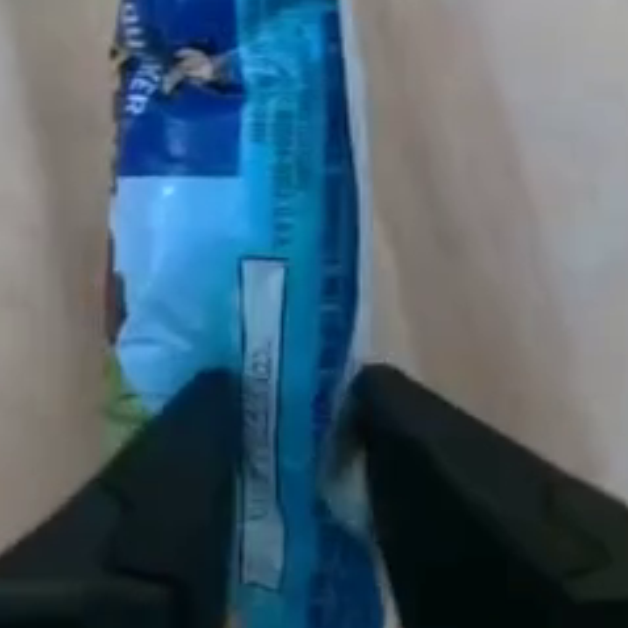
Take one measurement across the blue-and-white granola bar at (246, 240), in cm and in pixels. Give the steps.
Real size ≈ 2.7 cm
Edges: (112, 248), (358, 235)
Size in pixels = √((358 - 112)² + (248 - 235)²) = 246 px
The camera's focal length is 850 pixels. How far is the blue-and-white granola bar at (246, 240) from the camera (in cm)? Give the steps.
Depth = focal length × real size / size in pixels = 850 × 2.7 / 246 = 9.3 cm
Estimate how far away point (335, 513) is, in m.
0.10
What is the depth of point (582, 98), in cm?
12.6
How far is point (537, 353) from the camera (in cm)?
12.5
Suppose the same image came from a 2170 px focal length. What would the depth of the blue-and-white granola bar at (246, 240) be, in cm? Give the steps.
Depth = focal length × real size / size in pixels = 2170 × 2.7 / 246 = 23.8 cm
